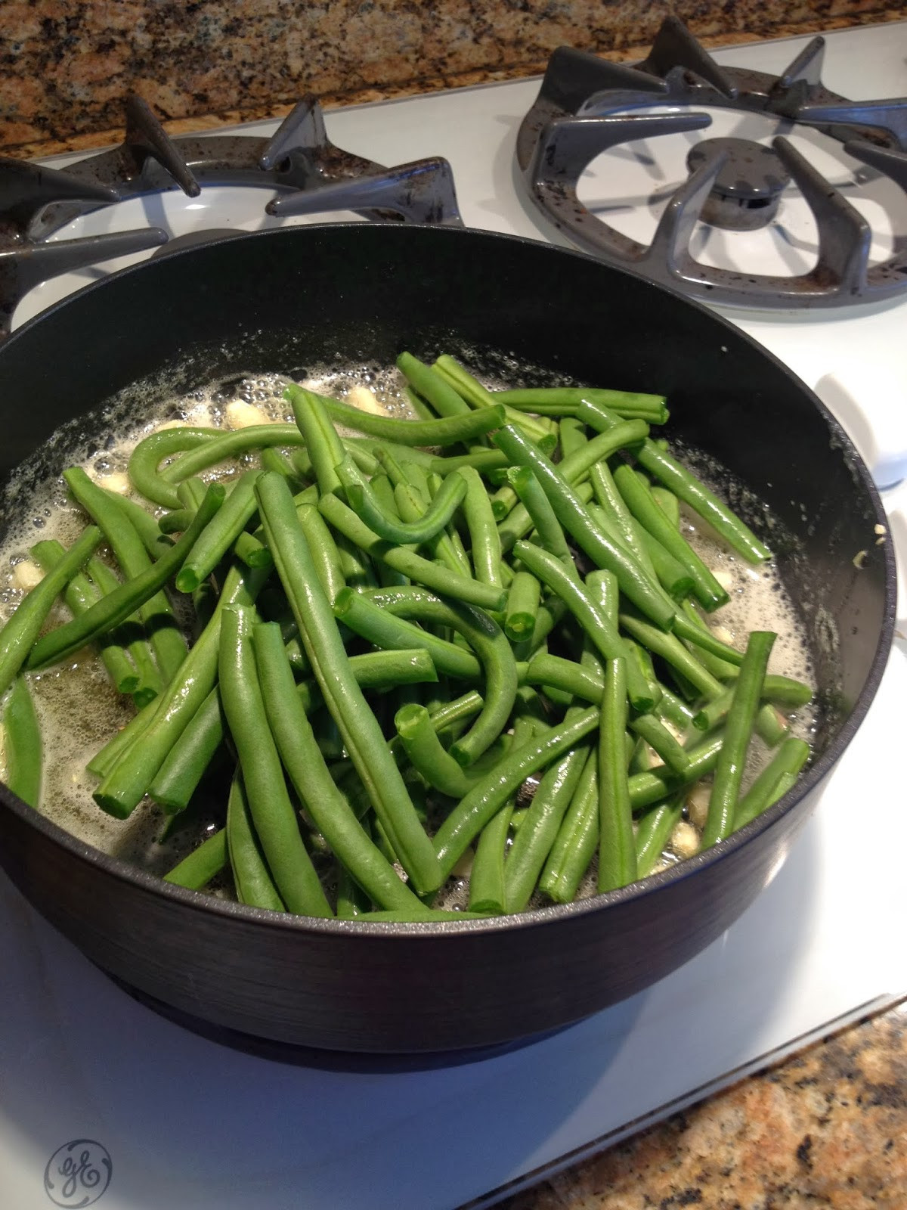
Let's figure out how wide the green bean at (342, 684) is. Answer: 9 mm
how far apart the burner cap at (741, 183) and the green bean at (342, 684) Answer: 346 mm
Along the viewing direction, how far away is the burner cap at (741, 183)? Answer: 678 mm
